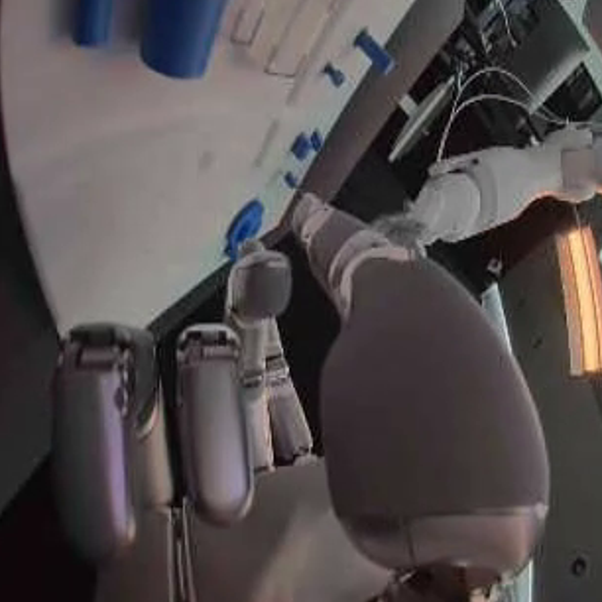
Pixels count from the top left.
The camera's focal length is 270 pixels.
Is the spot at pixel column 113, row 235 located more distant from the camera compared to the spot at pixel column 256, row 213?
Answer:
Nope.
How far away from the viewer does the spot at pixel column 132, row 185 sit (inches)? Round it.
Answer:
Maybe 6 in.
distance camera the spot at pixel column 181, row 278
Report lengths in inches. Round it.
Answer:
12 in from the camera.
Distance, the spot at pixel column 132, row 185 to the spot at pixel column 351, row 87 (inches)? Round it.
Answer:
Roughly 12 in.
Between the spot at pixel column 113, row 235 and the spot at pixel column 256, row 213, what's the distance (inches)? Round it.
Answer:
Somewhere around 8 in.
